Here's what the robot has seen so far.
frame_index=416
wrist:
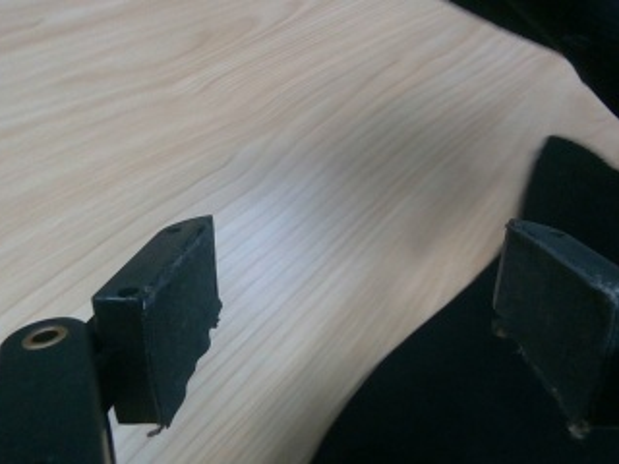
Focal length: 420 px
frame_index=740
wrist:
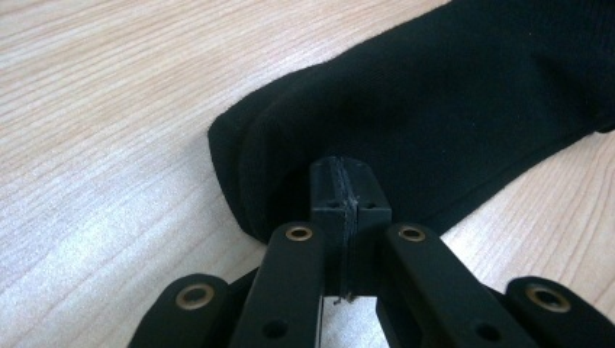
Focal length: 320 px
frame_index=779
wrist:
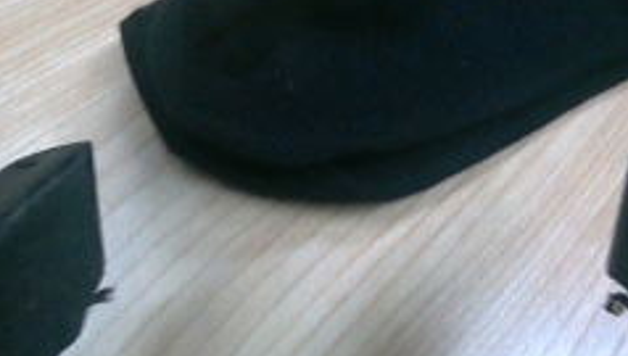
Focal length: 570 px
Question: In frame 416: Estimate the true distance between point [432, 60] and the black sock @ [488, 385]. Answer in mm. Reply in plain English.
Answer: Around 241 millimetres, point to point.

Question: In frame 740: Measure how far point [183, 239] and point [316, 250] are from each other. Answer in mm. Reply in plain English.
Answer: Approximately 55 millimetres.

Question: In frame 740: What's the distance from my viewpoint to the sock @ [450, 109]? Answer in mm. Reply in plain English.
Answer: 134 millimetres.

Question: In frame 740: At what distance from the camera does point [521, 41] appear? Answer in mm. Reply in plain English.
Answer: Somewhere near 152 millimetres.

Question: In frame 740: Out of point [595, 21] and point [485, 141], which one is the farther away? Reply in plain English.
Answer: That would be point [595, 21].

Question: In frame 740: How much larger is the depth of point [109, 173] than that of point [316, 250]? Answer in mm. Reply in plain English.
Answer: Around 38 millimetres, I think.

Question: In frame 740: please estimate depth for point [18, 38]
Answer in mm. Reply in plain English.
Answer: Maybe 115 millimetres.

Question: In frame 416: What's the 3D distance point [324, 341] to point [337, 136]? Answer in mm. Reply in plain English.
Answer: Roughly 121 millimetres.

